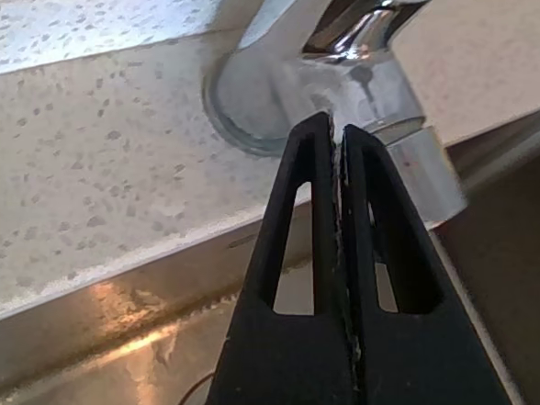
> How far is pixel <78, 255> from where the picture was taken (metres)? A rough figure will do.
approx. 0.23 m
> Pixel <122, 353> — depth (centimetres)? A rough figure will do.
approx. 43 cm
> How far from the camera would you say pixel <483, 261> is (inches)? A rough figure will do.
approx. 22 in
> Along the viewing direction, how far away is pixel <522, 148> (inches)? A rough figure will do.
approx. 19 in
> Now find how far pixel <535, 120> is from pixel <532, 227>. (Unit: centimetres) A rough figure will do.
approx. 12 cm
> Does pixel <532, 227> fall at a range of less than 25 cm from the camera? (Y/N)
N
